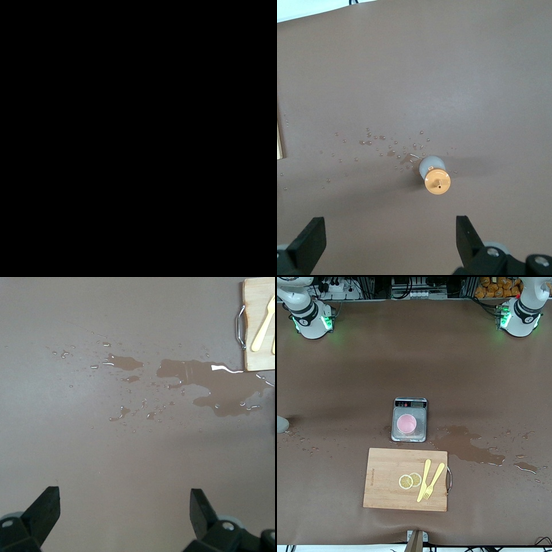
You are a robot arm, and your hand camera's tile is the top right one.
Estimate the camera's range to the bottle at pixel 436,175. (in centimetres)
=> 45.6 centimetres
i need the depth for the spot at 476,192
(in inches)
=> 24.4 inches
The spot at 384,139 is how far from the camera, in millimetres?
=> 615 millimetres
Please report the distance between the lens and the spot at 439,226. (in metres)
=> 0.624 metres
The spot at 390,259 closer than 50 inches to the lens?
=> yes
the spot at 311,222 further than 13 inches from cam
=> no
